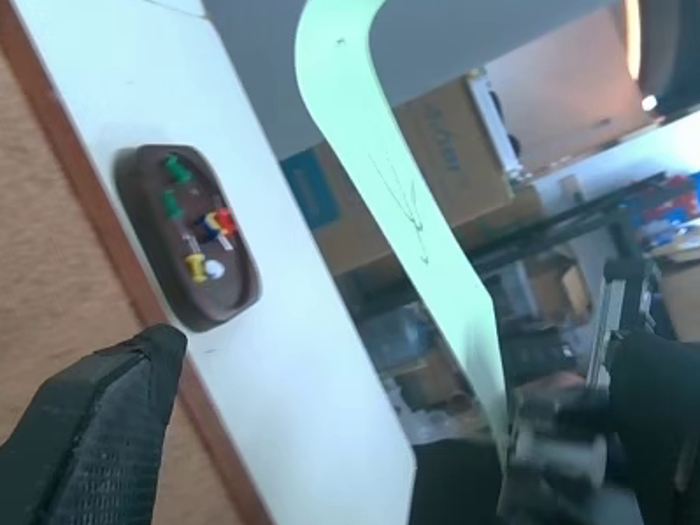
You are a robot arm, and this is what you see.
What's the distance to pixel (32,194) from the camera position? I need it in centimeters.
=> The camera is 22.7 centimeters from pixel (32,194).
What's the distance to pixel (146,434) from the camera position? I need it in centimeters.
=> The camera is 8.9 centimeters from pixel (146,434).
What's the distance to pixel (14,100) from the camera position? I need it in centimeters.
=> The camera is 23.8 centimeters from pixel (14,100).
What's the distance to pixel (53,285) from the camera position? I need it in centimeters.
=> The camera is 21.9 centimeters from pixel (53,285).
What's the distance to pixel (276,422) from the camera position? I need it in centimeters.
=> The camera is 37.5 centimeters from pixel (276,422).
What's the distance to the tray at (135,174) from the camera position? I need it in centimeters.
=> The camera is 30.9 centimeters from the tray at (135,174).
